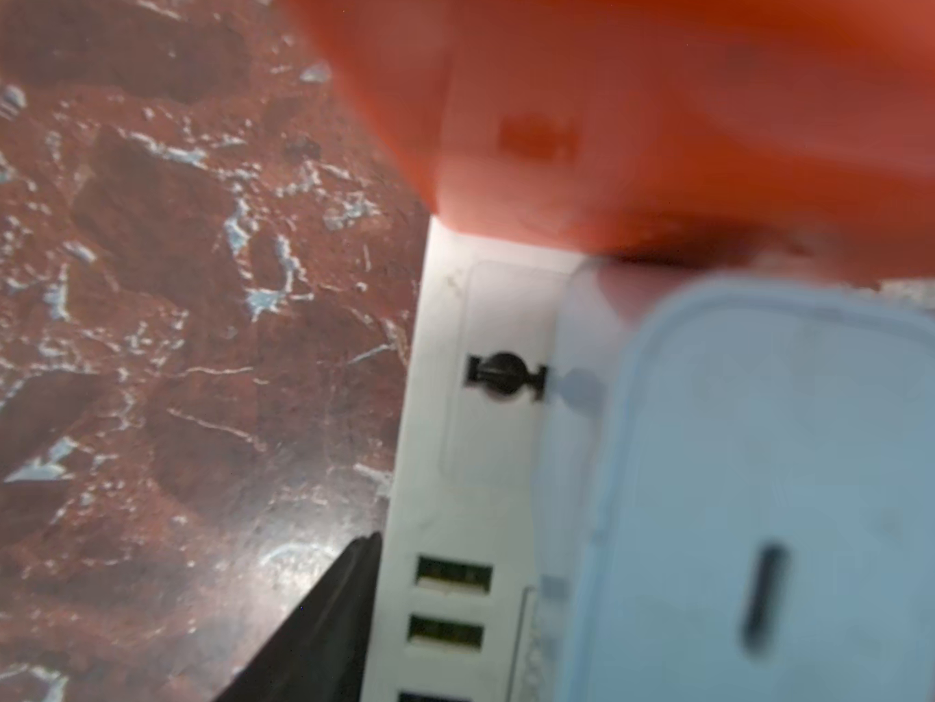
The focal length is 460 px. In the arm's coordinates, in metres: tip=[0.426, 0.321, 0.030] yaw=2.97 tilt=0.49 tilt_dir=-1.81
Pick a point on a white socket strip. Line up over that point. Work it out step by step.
White socket strip: pixel (450, 659)
Spot straight below the gripper: (522, 562)
Gap right in the image ≈ -0.012 m
Gap up in the image ≈ -0.006 m
Image right, in the arm's axes = (cos(yaw), sin(yaw)) = (cos(2.97), sin(2.97)) = (-0.985, 0.171)
Image up, in the arm's axes = (-sin(yaw), cos(yaw)) = (-0.171, -0.985)
Move = gap right × image right + gap up × image up = -0.012 × (-0.985, 0.171) + (-0.006) × (-0.171, -0.985) = (0.013, 0.004) m
Target = tip + move = (0.426, 0.321) + (0.013, 0.004) = (0.439, 0.325) m
Distance to move = √(0.013² + 0.004²) = 0.014 m
Lined up already (within 0.02 m)? 0.014 < 0.02, so yes
